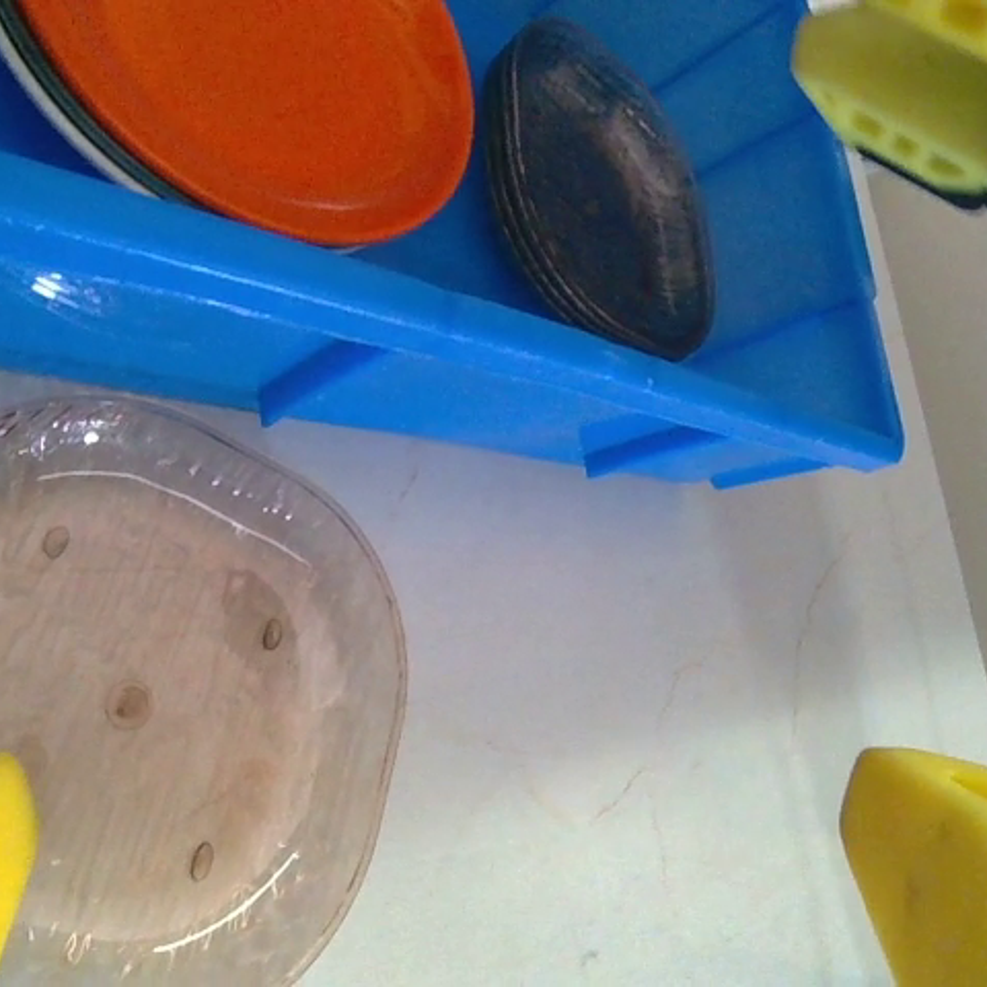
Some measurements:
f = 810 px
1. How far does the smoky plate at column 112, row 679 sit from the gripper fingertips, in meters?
approximately 0.139 m
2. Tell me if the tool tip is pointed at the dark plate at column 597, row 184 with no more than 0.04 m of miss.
no
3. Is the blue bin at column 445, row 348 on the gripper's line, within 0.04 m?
yes
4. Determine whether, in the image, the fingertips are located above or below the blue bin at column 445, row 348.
below
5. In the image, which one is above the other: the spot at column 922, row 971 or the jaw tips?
the jaw tips
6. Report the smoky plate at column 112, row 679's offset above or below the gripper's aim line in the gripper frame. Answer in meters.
0.060 m down
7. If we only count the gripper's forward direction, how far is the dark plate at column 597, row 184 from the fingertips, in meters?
approximately 0.321 m
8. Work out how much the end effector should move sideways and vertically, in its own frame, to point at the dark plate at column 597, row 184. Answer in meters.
0.075 m right; 0.040 m up
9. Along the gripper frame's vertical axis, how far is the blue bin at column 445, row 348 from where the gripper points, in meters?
0.024 m up
